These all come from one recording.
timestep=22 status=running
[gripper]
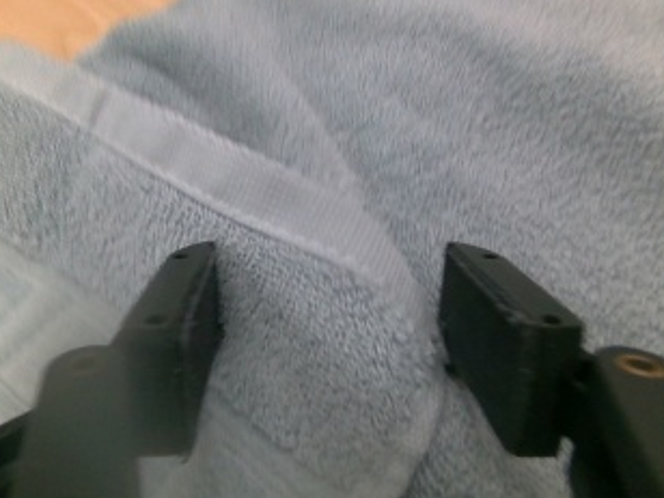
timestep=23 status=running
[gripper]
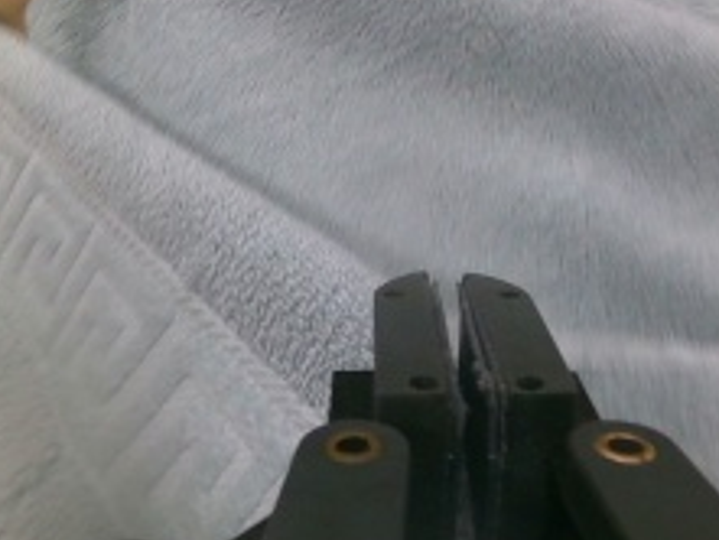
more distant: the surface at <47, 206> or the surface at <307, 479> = The surface at <47, 206>
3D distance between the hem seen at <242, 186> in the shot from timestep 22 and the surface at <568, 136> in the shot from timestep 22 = 3.4 in
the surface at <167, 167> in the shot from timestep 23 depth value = 8.5 in
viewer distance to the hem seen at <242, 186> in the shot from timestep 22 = 4.6 in
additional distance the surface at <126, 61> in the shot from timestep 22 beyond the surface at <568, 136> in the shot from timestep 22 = 1.1 in
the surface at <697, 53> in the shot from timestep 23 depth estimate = 7.3 in
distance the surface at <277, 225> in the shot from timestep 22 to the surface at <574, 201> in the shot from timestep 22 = 2.9 in
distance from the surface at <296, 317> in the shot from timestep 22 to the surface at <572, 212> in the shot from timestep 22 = 2.9 in
